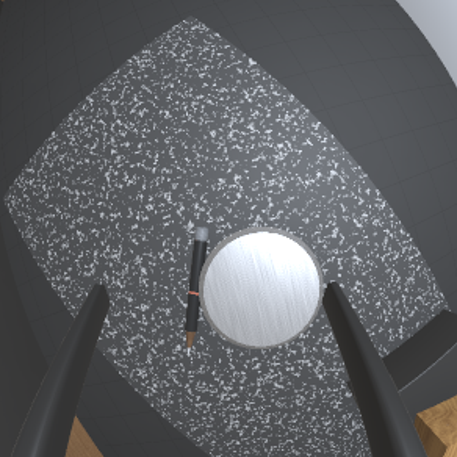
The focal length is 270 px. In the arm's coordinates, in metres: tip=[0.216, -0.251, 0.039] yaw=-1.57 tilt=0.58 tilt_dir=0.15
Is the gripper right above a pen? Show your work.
Pen: pixel (193, 291)
Where the gripper would land: (223, 279)
Gap right in the picture ≈ -0.025 m
Gap up in the picture ≈ -0.014 m
Picture right, in the arm's axes = (cos(yaw), sin(yaw)) = (cos(-1.57), sin(-1.57)) = (0.001, -1.000)
Picture up, in the arm's axes = (-sin(yaw), cos(yaw)) = (1.000, 0.001)
Move = gap right × picture right + gap up × picture up = -0.025 × (0.001, -1.000) + (-0.014) × (1.000, 0.001) = (-0.014, 0.025) m
Target = tip + move = (0.216, -0.251) + (-0.014, 0.025) = (0.202, -0.226) m
Length of the move = √((-0.014)² + 0.025²) = 0.029 m
Lined up (within 0.02 m)? 0.029 ≥ 0.02, so no
